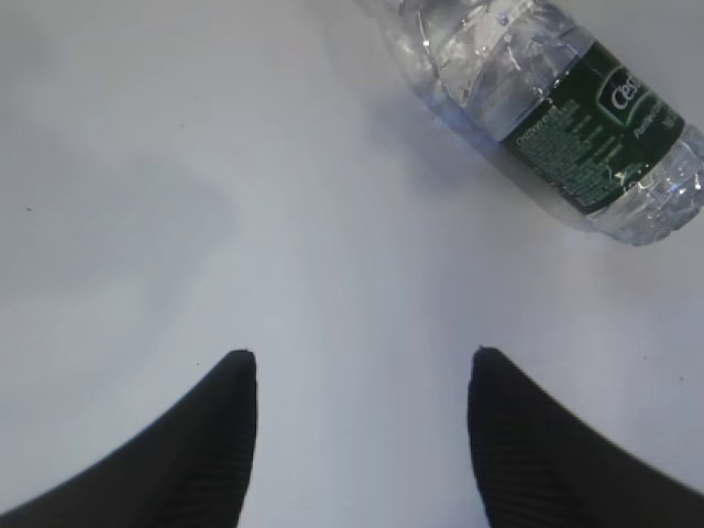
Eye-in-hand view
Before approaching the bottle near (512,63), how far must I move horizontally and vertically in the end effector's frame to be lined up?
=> Go 6.6 centimeters right and 6.2 centimeters up.
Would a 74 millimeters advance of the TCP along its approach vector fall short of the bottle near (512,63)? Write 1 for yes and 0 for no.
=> 1
